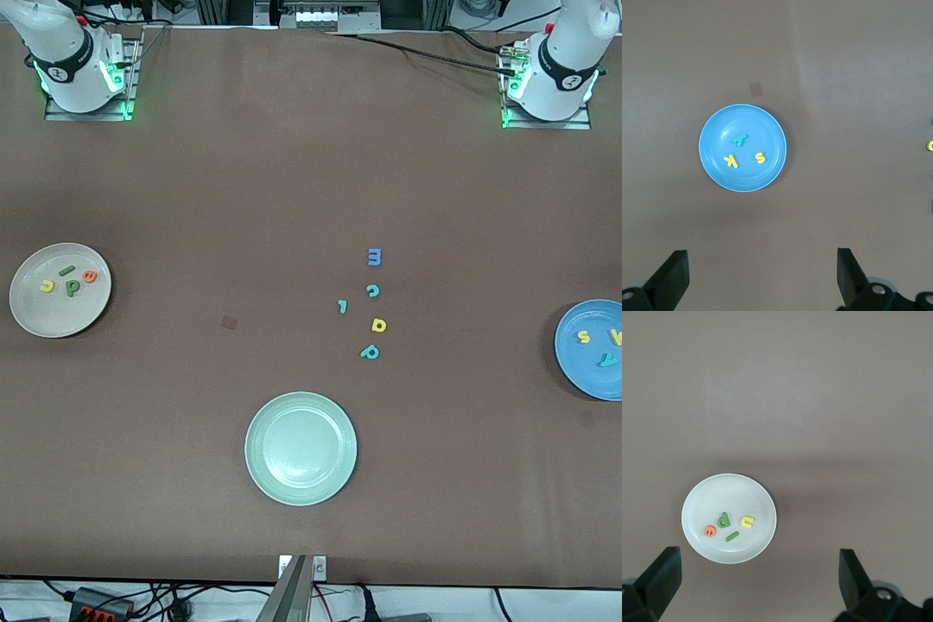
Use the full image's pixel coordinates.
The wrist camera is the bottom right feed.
approach-axis distance from the fingertips to the beige plate near (712, 496): 40.9 centimeters
end effector lateral offset to the beige plate near (712, 496): 13.0 centimeters left
